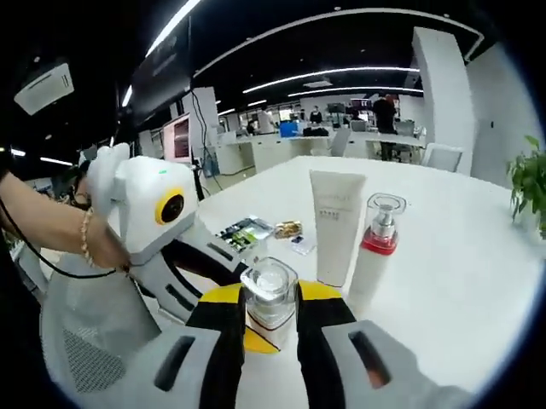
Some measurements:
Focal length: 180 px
* **the spot at column 313, row 321 camera depth (meters):** 0.07
* **more remote of the white tube at column 336, row 223 and the red-collared pump bottle at column 374, row 243:** white tube
* **the spot at column 234, row 117 depth value (meters):** 5.42
* **camera depth of the spot at column 267, row 141 (meters):** 2.91
* **far object the spot at column 245, row 119 vs the spot at column 329, row 59:** spot at column 245, row 119
* **camera range to the spot at column 141, row 252 (meters):** 0.10
* **the spot at column 255, row 142 depth (meters):** 3.07
